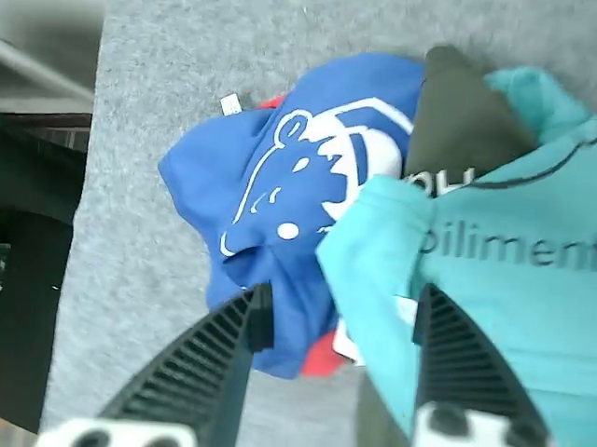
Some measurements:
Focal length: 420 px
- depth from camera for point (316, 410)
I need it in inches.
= 11.7
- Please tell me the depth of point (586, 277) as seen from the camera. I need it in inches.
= 8.0
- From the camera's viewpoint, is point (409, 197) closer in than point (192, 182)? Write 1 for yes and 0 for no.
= 1
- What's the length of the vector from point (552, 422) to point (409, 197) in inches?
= 5.1
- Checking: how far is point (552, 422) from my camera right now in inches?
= 8.1
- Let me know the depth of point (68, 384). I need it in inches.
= 14.9
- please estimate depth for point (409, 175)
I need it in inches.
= 8.7
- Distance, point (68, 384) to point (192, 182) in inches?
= 8.8
